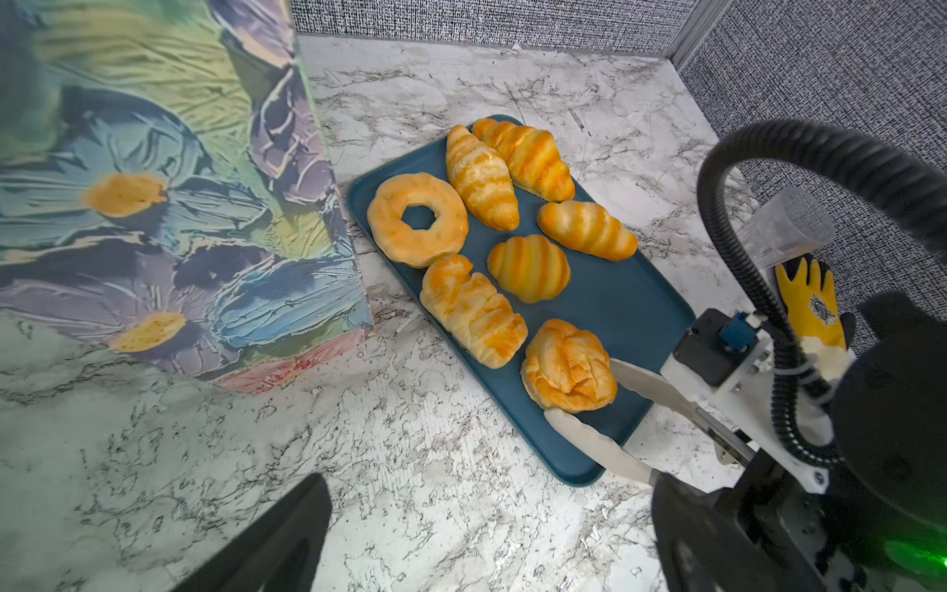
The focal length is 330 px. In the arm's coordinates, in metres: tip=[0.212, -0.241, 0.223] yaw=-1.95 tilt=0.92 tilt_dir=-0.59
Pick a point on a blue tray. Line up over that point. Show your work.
Blue tray: at (630, 307)
Going straight down, the gripper lands at: (418, 473)
Gap right in the image ≈ 0.242 m
Gap up in the image ≈ 0.166 m
Image right, in the arm's axes = (cos(yaw), sin(yaw)) = (cos(-1.95), sin(-1.95)) = (-0.370, -0.929)
Image up, in the arm's axes = (-sin(yaw), cos(yaw)) = (0.929, -0.370)
Move = gap right · image right + gap up · image up = 0.242 · (-0.370, -0.929) + 0.166 · (0.929, -0.370) = (0.065, -0.286) m
New position = tip + move = (0.212, -0.241) + (0.065, -0.286) = (0.277, -0.527) m
Length of the move = √(0.065² + (-0.286)²) = 0.293 m
Already lined up (within 0.02 m)? 0.293 ≥ 0.02, so no
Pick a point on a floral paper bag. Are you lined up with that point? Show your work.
Floral paper bag: at (153, 179)
Going straight down, the gripper lands at: (418, 473)
Gap right in the image ≈ -0.110 m
Gap up in the image ≈ 0.087 m
Image right, in the arm's axes = (cos(yaw), sin(yaw)) = (cos(-1.95), sin(-1.95)) = (-0.370, -0.929)
Image up, in the arm's axes = (-sin(yaw), cos(yaw)) = (0.929, -0.370)
Move = gap right · image right + gap up · image up = -0.110 · (-0.370, -0.929) + 0.087 · (0.929, -0.370) = (0.122, 0.070) m
New position = tip + move = (0.212, -0.241) + (0.122, 0.070) = (0.334, -0.171) m
Length of the move = √(0.122² + 0.070²) = 0.141 m
Lined up (within 0.02 m)? 0.141 ≥ 0.02, so no
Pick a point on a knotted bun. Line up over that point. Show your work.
Knotted bun: at (568, 366)
Going straight down, the gripper lands at: (418, 473)
Gap right in the image ≈ 0.125 m
Gap up in the image ≈ 0.081 m
Image right, in the arm's axes = (cos(yaw), sin(yaw)) = (cos(-1.95), sin(-1.95)) = (-0.370, -0.929)
Image up, in the arm's axes = (-sin(yaw), cos(yaw)) = (0.929, -0.370)
Move = gap right · image right + gap up · image up = 0.125 · (-0.370, -0.929) + 0.081 · (0.929, -0.370) = (0.029, -0.146) m
New position = tip + move = (0.212, -0.241) + (0.029, -0.146) = (0.241, -0.387) m
Length of the move = √(0.029² + (-0.146)²) = 0.149 m
Already lined up (within 0.02 m)? 0.149 ≥ 0.02, so no
